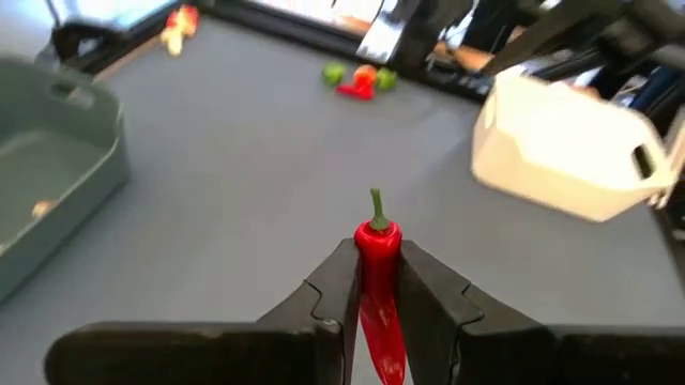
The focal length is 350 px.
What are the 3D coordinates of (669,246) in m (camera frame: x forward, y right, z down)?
(0.414, 0.391, 0.061)

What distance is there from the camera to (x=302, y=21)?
1.841 feet

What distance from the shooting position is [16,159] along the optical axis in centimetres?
31.9

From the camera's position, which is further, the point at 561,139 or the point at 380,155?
the point at 561,139

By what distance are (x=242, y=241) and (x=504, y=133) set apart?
0.941ft

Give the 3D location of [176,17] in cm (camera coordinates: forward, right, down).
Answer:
(48.4, -23.9, -25.1)

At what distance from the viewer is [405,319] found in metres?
0.089

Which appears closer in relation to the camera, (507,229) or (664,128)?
(507,229)

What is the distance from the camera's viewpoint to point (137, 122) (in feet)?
1.253

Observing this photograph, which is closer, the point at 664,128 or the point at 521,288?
the point at 521,288

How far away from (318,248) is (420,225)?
0.112 metres

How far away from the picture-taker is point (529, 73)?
49.1 centimetres

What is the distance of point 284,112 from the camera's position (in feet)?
1.427

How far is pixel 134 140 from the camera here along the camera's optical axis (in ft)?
1.197

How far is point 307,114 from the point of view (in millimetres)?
440

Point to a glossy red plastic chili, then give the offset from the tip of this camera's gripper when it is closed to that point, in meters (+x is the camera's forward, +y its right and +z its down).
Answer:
(380,289), offset (-0.010, 0.000, 0.008)

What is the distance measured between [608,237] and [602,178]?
3.75 inches

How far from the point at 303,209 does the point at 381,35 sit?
36.5 centimetres
